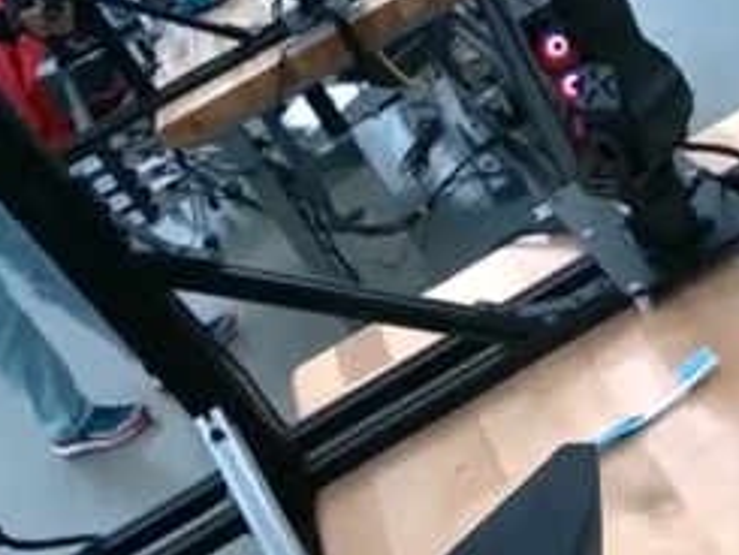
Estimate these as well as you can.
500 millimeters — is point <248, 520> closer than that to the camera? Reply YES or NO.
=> NO
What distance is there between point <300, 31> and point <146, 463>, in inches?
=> 50.9
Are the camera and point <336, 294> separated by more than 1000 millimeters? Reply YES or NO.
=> NO
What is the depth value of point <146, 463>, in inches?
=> 107.6
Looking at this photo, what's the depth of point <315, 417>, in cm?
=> 83.1
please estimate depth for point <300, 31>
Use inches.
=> 78.3
